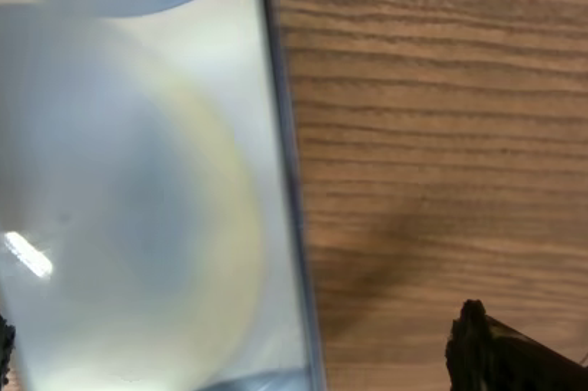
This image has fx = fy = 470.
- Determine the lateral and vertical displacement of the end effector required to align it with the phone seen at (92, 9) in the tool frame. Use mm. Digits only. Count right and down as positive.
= (-39, -55)
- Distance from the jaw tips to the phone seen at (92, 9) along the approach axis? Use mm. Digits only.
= 65
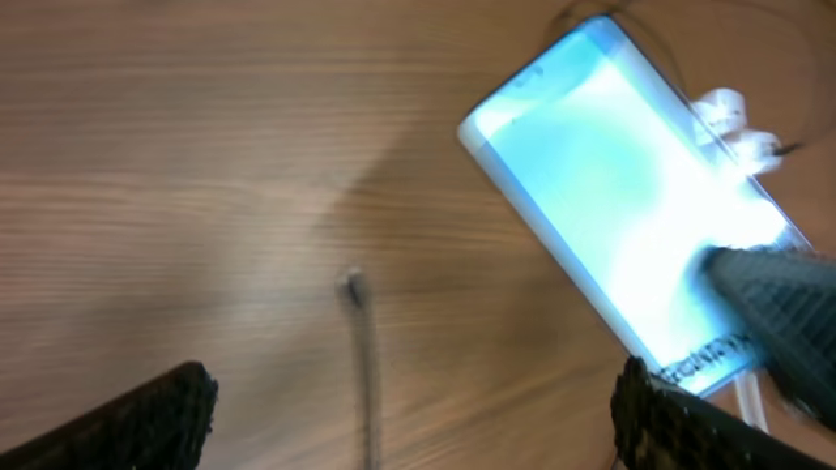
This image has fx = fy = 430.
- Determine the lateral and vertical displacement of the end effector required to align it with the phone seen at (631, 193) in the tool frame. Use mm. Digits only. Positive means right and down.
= (90, -10)
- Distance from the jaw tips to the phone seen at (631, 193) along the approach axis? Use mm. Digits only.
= 98
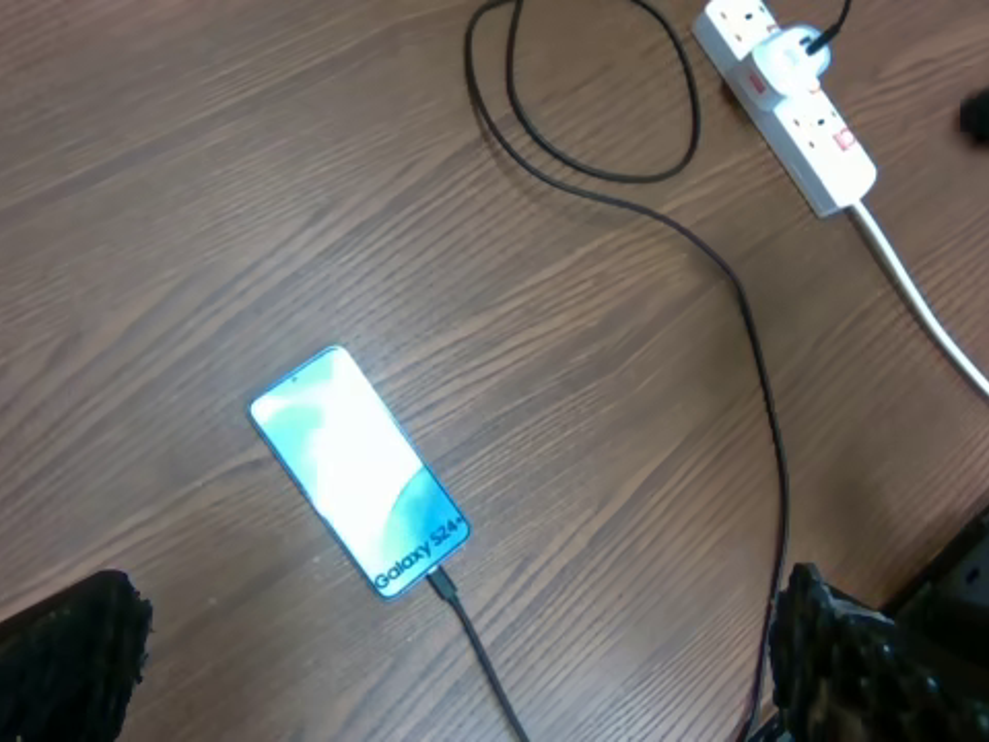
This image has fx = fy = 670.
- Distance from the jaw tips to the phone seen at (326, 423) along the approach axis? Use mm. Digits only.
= 311
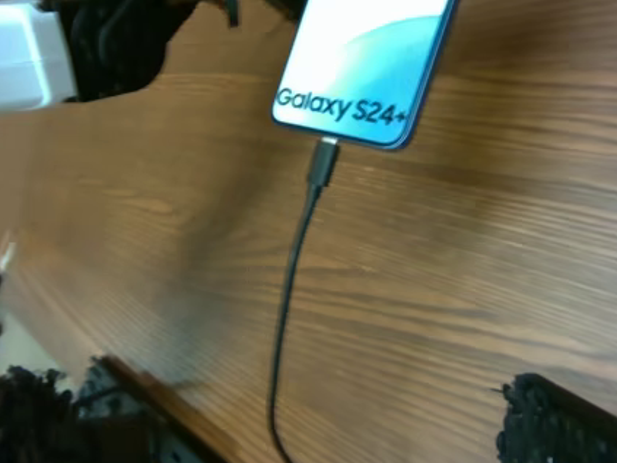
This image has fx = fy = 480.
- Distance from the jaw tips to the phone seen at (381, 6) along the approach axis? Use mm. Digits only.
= 152
